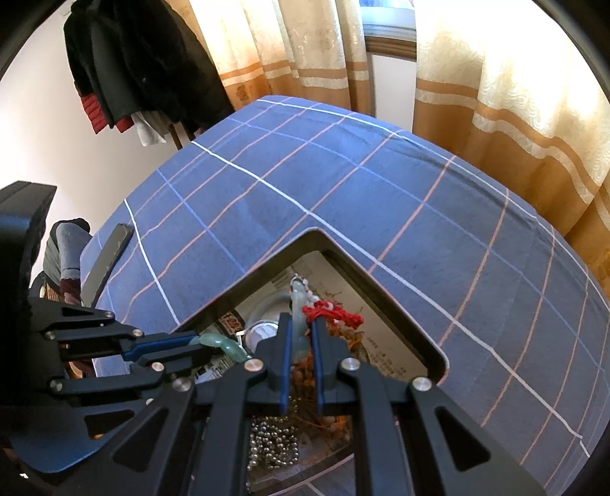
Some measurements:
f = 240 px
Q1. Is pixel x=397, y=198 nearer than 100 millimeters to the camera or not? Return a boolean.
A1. False

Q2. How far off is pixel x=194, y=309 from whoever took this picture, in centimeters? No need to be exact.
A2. 22 centimeters.

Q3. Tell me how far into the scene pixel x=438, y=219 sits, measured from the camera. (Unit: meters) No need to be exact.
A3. 0.21 meters.

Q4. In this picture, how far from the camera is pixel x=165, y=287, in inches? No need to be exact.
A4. 10 inches.

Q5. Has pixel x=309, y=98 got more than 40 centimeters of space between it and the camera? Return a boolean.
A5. True

